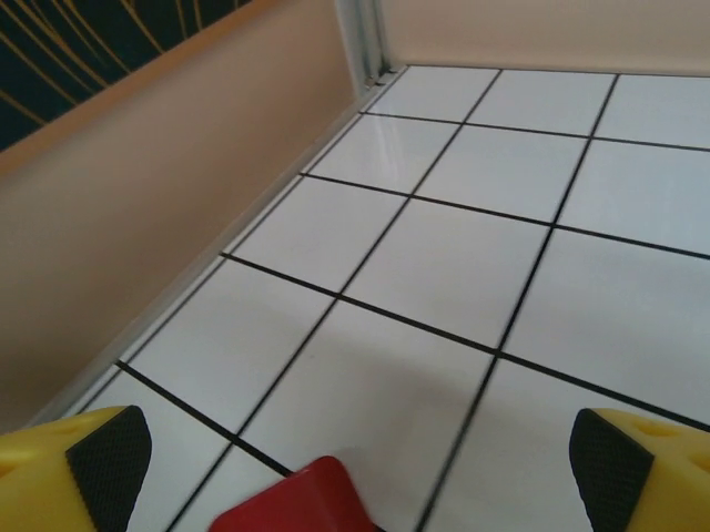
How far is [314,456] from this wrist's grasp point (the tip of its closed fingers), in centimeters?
12.8

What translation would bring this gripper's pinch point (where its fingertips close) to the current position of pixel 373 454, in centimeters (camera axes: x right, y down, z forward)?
(0.8, 5.2, 10.9)

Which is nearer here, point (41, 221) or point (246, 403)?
point (246, 403)

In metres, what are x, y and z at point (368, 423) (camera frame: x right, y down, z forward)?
(0.008, 0.076, 0.213)

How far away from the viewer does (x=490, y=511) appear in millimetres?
177

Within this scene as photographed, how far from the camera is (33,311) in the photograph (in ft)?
0.94

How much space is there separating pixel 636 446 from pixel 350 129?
377mm

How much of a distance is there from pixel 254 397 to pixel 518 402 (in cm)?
13.5

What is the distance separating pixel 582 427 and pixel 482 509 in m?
0.11

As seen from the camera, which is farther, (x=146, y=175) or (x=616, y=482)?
(x=146, y=175)

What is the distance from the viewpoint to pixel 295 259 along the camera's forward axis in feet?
1.00

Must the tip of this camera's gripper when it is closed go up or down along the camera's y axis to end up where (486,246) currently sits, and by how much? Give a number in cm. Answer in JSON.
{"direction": "up", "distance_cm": 4.8}

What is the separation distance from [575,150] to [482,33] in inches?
8.11

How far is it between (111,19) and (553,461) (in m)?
0.37

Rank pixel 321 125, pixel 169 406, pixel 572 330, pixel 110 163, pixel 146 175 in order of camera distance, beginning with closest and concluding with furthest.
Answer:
pixel 572 330 < pixel 169 406 < pixel 110 163 < pixel 146 175 < pixel 321 125

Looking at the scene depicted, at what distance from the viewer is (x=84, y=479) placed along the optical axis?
0.07 meters

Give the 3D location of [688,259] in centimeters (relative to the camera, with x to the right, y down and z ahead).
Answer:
(18.2, -0.5, 23.6)

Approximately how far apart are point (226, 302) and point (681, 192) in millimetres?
297

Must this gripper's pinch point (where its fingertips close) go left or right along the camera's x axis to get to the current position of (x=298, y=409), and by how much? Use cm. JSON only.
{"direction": "left", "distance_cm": 2.9}

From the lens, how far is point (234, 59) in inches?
14.90

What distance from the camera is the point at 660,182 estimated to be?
27.9 centimetres

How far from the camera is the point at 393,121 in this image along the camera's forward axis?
40.2cm

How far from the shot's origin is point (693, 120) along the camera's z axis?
31.2 centimetres

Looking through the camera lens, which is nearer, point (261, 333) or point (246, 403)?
point (246, 403)

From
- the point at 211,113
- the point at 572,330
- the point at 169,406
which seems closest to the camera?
the point at 572,330

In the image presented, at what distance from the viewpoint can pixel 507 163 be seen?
0.33m

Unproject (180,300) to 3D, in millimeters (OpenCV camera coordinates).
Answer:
(-119, 22, 302)
